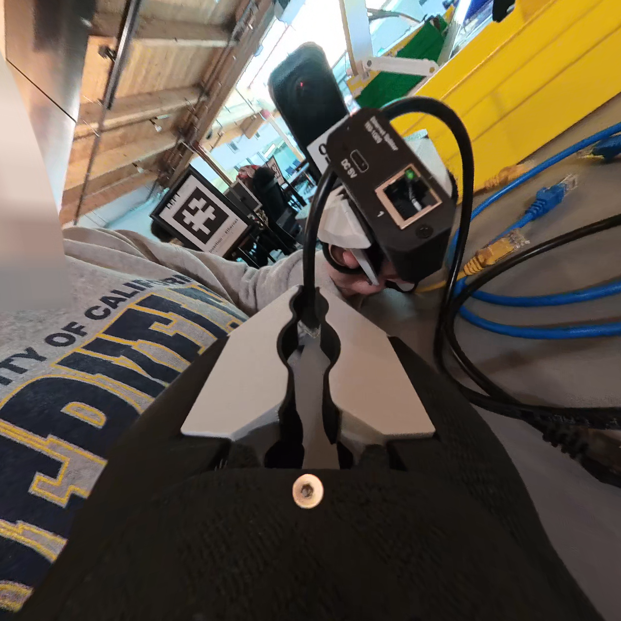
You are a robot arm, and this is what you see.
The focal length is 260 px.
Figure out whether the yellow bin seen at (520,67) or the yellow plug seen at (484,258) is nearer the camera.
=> yellow plug
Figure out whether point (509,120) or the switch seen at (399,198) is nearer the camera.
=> switch seen at (399,198)
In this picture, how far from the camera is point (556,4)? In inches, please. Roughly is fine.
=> 8
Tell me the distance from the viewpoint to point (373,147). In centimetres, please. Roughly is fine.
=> 8
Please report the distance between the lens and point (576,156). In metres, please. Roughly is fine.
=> 0.22
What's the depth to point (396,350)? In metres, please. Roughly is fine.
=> 0.09
